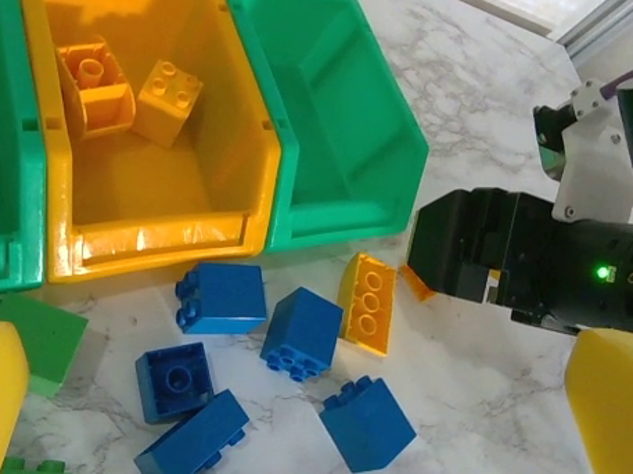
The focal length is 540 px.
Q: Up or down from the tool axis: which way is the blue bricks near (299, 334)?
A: Down.
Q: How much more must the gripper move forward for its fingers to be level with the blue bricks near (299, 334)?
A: 0.157 m.
